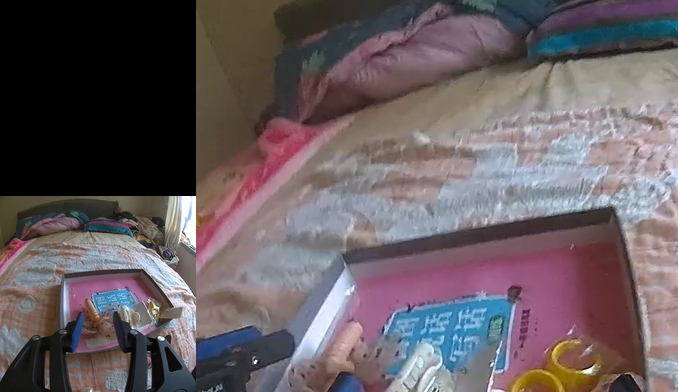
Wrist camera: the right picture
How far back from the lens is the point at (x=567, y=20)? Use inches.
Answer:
~42.9 in
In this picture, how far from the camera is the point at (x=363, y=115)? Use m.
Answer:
~1.354 m
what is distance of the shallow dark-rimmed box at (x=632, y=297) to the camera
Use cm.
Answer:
~27.2 cm
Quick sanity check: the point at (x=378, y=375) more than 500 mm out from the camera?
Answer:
nope
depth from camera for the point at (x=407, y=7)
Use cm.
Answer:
~144.7 cm
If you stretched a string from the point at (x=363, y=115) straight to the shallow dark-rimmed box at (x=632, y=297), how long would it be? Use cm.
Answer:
~119.6 cm
